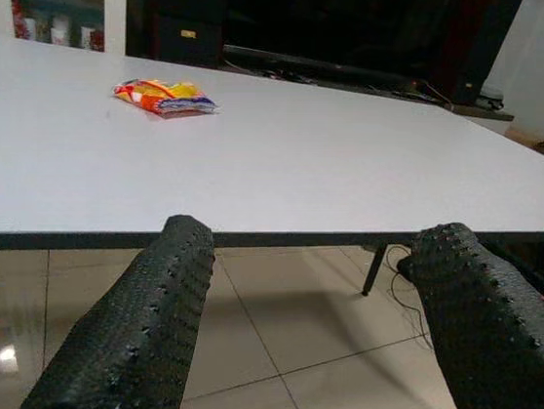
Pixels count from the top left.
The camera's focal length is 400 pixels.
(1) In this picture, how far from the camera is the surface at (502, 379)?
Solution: 6.3 cm
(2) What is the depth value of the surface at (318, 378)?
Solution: 105.5 cm
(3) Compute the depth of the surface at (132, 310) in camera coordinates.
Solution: 6.4 cm
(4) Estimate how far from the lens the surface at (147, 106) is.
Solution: 53.1 cm
